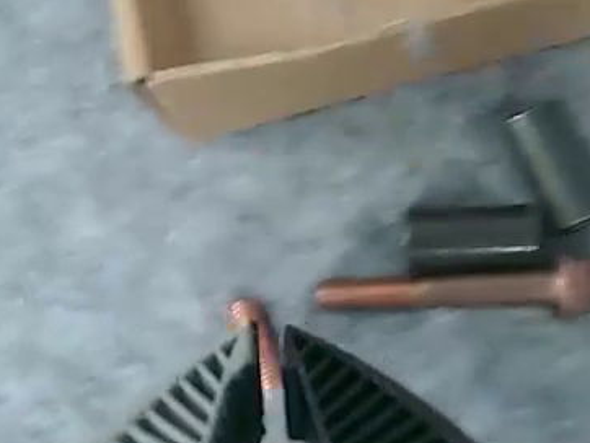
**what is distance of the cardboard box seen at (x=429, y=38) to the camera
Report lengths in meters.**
Its depth is about 0.182 meters.

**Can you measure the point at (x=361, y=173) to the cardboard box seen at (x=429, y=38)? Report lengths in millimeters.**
Around 41 millimeters.

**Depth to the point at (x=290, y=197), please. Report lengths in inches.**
Somewhere near 8.1 inches.

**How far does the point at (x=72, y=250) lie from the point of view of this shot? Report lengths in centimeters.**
21.7 centimeters.

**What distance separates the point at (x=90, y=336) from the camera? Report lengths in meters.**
It's 0.211 meters away.

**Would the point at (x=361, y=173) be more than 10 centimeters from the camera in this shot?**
yes

